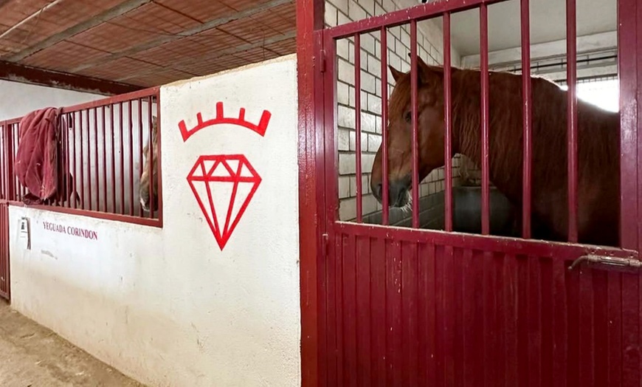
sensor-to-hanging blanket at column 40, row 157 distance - 4.00 m
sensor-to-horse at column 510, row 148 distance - 2.20 m
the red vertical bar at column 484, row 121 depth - 1.82 m
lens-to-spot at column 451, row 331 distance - 1.92 m
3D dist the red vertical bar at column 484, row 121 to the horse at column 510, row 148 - 0.47 m
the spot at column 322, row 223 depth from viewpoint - 2.26 m
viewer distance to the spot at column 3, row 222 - 4.86 m
